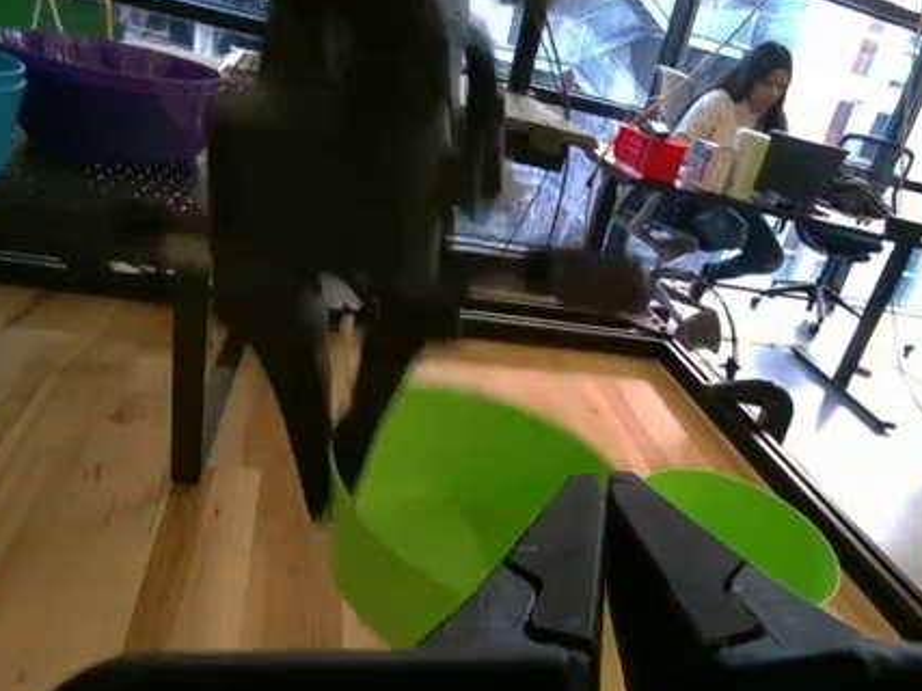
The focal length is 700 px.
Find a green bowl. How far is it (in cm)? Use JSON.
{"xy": [733, 508], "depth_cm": 43.2}
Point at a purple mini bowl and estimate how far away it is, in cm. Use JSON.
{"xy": [119, 98], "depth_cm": 38.3}
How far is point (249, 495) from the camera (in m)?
0.38
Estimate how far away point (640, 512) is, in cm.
8.8
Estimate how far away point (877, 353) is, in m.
3.84
